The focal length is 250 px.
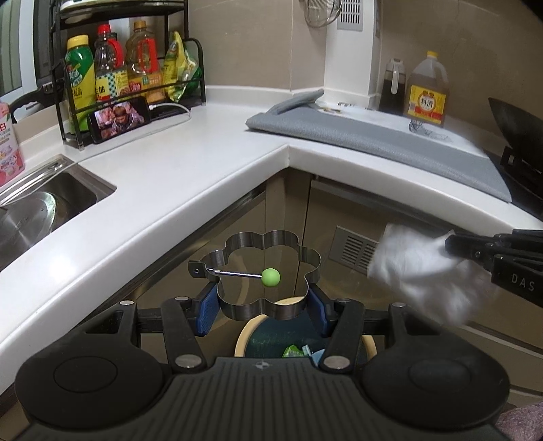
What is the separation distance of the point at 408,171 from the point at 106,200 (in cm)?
42.4

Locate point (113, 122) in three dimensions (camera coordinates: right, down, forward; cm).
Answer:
(-35.2, -24.3, 47.8)

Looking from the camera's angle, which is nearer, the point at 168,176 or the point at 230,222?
the point at 168,176

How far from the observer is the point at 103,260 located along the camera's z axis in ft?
0.619

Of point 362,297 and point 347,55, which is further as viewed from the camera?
point 347,55

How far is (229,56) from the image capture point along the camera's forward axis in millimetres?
595

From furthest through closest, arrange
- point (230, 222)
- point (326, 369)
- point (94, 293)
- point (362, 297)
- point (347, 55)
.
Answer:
point (347, 55)
point (362, 297)
point (230, 222)
point (94, 293)
point (326, 369)

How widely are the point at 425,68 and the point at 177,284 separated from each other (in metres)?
0.843

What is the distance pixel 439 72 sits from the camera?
1.706 feet

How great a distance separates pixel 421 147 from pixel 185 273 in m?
0.480

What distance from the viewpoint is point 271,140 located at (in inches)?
16.43

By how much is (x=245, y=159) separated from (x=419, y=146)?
352mm

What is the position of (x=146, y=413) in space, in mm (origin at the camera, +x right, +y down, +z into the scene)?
(-25, 40, 39)

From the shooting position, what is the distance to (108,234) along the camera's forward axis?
21.5cm

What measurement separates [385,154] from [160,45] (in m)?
0.784

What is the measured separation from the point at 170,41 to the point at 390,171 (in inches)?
30.48

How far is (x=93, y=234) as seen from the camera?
0.216 m

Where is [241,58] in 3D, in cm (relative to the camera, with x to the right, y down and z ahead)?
(-6.4, -46.1, 58.3)

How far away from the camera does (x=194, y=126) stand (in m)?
0.509

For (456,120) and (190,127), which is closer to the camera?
(190,127)

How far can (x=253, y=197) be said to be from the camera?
381mm

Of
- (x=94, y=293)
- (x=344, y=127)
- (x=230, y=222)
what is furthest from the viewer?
(x=344, y=127)

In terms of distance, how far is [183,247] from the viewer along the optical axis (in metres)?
0.286
